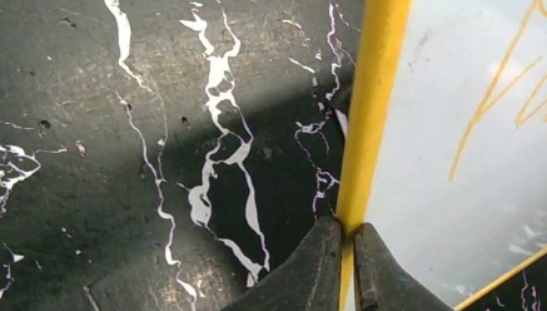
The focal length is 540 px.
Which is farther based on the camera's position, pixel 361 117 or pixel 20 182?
pixel 20 182

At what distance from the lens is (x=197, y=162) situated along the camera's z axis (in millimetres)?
292

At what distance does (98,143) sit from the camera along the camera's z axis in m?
0.276

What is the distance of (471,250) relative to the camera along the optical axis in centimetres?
21.6

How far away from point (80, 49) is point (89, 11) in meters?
0.019

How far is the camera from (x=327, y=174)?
31.6cm

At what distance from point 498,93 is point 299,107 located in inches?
7.35

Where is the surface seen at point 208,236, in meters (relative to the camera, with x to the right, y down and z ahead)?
(-0.033, 0.042, 0.292)

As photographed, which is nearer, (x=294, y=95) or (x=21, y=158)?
(x=21, y=158)

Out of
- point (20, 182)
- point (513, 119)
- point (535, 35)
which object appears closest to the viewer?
point (535, 35)

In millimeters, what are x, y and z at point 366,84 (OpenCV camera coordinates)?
(18, -13, 102)

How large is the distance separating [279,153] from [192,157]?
4.8cm

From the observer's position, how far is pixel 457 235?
0.635 feet

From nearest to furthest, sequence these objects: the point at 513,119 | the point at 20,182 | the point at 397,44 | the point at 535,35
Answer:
the point at 397,44, the point at 535,35, the point at 513,119, the point at 20,182

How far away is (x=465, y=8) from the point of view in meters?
0.099

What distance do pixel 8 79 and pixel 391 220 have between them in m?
0.197

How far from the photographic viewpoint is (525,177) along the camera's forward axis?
188mm

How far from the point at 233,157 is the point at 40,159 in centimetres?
9.1

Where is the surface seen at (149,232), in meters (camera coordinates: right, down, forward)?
(-0.061, 0.039, 0.283)

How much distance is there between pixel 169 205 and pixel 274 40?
0.106 m

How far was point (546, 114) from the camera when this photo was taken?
0.512ft

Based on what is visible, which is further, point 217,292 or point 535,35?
point 217,292

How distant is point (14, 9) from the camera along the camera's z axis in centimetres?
26.6
